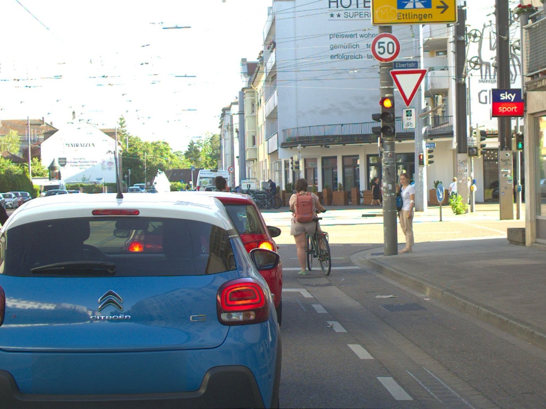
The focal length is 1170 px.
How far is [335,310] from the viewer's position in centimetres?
1466

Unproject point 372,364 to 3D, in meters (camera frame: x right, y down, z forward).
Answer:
(0.86, 1.37, 10.09)

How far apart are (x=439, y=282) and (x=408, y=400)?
815 centimetres

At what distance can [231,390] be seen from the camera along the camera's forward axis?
5620 millimetres

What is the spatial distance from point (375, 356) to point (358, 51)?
6452 cm

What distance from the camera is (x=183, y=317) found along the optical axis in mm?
5644

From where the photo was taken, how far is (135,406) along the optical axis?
5.54 meters

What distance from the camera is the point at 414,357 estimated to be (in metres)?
10.7

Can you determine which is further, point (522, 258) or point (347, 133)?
point (347, 133)

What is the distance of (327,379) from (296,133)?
6497 centimetres

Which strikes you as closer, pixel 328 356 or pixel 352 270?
pixel 328 356

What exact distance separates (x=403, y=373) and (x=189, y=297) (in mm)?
4313

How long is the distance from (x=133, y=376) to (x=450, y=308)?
9325mm

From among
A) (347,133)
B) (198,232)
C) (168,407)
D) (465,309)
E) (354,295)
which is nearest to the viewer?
(168,407)

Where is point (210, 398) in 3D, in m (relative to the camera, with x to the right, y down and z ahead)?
(-0.30, 0.90, 5.49)

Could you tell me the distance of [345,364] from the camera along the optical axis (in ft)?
33.2

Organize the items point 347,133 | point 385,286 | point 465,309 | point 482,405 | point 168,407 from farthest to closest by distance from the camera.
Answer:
point 347,133 > point 385,286 > point 465,309 > point 482,405 > point 168,407

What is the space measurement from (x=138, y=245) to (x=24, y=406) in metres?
0.93

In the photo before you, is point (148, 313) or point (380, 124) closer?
point (148, 313)

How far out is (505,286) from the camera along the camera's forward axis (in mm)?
15426

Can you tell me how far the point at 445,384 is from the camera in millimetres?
9134

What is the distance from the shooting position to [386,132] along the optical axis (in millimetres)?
74161

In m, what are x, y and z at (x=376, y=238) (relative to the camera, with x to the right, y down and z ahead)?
(2.71, 0.89, 30.48)
